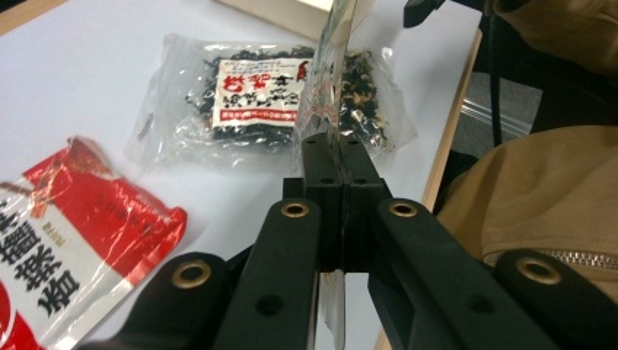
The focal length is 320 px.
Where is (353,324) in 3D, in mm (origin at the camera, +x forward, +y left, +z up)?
(236, -33, -112)

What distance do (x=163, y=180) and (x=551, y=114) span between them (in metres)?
0.509

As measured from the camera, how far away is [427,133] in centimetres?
34.7

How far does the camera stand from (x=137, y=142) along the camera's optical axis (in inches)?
11.79

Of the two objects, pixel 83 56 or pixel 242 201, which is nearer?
pixel 242 201

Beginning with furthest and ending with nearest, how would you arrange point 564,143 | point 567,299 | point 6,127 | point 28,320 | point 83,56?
point 83,56
point 564,143
point 6,127
point 28,320
point 567,299

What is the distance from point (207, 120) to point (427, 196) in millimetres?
225

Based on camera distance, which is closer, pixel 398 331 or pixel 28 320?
pixel 398 331

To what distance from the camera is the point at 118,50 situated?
372 millimetres

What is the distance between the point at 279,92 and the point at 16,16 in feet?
1.180

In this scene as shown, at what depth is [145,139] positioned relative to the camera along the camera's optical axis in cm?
30.0

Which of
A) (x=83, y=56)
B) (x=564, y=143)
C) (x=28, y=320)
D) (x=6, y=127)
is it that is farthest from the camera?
(x=83, y=56)

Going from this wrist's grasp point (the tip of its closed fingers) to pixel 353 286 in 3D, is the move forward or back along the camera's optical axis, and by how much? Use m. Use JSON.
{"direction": "forward", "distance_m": 0.144}

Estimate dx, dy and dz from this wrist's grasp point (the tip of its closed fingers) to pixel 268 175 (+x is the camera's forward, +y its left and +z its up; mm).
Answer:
(190, 42, -5)

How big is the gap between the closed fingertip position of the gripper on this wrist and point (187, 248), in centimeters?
18.8

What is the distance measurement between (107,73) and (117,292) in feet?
0.814

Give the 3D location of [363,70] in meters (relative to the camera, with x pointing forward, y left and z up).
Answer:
(0.363, -0.063, 0.120)

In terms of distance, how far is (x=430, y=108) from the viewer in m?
0.370

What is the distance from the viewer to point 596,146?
32.5 centimetres

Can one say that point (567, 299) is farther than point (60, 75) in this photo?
No

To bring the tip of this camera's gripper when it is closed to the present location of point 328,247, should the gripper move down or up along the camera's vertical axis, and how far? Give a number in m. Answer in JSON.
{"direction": "down", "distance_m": 0.025}

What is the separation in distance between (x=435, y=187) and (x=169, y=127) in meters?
0.267

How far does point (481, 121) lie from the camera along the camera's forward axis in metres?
1.362

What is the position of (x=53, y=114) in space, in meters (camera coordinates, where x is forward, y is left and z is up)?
(0.312, 0.254, 0.061)

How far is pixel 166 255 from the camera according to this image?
0.248m

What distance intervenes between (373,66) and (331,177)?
32.1 centimetres

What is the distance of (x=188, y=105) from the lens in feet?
1.027
